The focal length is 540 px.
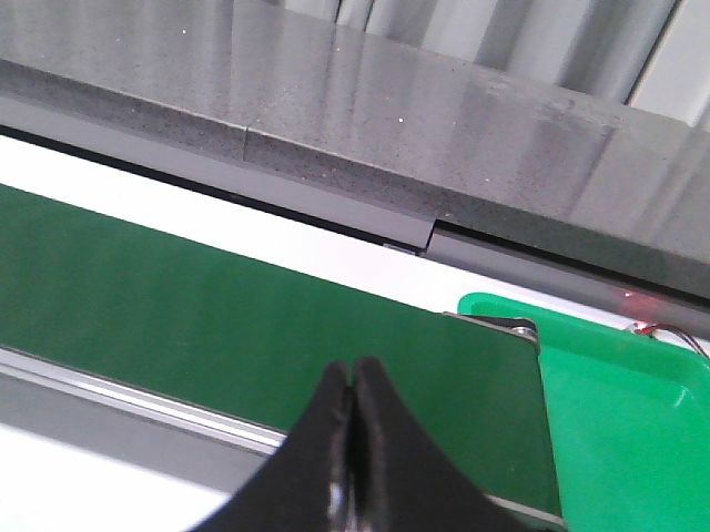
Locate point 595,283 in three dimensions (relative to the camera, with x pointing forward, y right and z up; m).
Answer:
(0.602, 0.267, -0.033)

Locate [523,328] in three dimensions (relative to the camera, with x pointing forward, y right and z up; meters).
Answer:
(0.434, 0.136, -0.060)

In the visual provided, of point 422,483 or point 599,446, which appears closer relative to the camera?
point 422,483

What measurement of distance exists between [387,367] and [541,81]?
883mm

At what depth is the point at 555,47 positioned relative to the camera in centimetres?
103.6

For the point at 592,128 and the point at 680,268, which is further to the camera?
the point at 592,128

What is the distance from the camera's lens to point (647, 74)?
41.07 inches

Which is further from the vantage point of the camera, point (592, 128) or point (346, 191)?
point (592, 128)

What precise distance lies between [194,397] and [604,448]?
33.0cm

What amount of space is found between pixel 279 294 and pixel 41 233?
0.18 metres

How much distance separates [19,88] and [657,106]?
41.89 inches

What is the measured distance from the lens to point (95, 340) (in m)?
0.33

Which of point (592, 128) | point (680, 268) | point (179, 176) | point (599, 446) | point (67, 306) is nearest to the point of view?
point (67, 306)

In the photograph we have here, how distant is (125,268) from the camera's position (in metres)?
0.39

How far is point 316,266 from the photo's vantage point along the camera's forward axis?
0.56m

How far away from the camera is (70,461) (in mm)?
337

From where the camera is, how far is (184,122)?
22.89 inches

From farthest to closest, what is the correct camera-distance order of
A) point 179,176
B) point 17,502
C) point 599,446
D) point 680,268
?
1. point 179,176
2. point 680,268
3. point 599,446
4. point 17,502

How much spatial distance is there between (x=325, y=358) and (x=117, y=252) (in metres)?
0.17

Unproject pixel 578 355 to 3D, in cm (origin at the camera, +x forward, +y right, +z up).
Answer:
(53.0, 21.9, -9.8)

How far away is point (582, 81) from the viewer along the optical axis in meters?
1.09

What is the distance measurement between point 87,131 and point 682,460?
0.67 meters

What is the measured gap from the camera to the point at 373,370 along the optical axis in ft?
0.34
